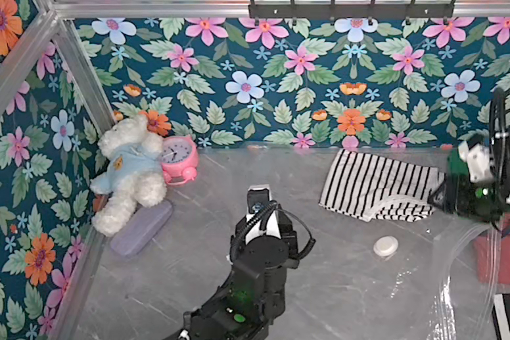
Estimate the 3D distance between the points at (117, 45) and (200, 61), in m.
0.17
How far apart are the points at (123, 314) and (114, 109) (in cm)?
50.2
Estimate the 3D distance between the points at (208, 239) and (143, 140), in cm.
27.1
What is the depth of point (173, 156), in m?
1.18
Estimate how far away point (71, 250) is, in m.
1.06
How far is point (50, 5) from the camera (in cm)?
93.1
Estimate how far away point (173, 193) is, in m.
1.15
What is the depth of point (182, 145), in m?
1.21
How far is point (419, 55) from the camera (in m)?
1.06
